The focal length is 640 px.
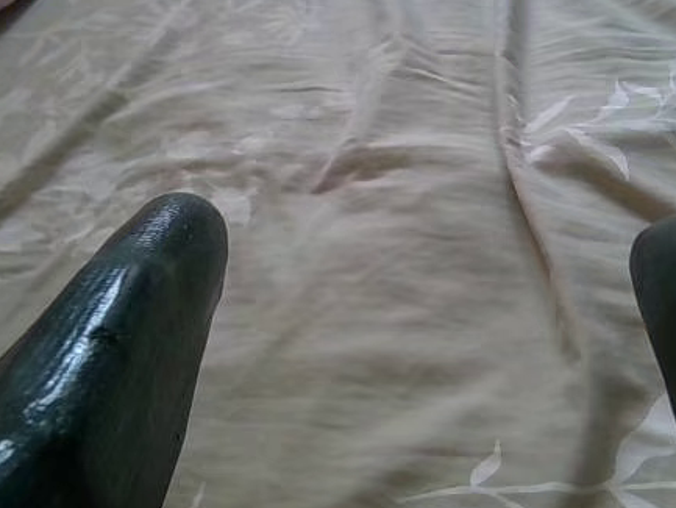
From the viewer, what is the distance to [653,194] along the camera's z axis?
337 millimetres

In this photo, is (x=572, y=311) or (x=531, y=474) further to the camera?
(x=572, y=311)

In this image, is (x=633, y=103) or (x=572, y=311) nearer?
(x=572, y=311)

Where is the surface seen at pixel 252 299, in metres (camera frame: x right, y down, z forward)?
(-0.049, 0.025, 0.362)

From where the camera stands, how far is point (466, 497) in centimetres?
26.9

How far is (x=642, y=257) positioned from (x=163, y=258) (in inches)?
2.83

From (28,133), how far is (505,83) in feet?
1.221

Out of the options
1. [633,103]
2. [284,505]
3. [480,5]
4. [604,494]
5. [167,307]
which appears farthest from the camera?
[480,5]

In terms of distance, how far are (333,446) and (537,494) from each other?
94 mm

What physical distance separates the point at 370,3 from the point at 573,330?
0.349 metres

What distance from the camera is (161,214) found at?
93 millimetres

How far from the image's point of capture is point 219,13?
561 millimetres

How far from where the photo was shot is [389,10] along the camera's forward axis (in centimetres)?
51.0

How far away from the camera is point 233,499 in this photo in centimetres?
29.9

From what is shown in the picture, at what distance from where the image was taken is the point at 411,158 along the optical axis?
397mm

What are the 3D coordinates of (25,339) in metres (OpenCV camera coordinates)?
(-0.032, 0.009, 0.068)

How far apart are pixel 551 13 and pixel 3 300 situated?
1.438 ft

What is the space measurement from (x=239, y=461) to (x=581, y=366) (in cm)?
16.8

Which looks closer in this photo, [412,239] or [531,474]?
[531,474]

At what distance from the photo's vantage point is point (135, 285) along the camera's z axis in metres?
0.074

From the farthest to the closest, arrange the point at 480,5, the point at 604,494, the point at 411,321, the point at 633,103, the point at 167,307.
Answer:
the point at 480,5, the point at 633,103, the point at 411,321, the point at 604,494, the point at 167,307

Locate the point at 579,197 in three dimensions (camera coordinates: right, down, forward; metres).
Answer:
(0.138, -0.032, 0.347)

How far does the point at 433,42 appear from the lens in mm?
469
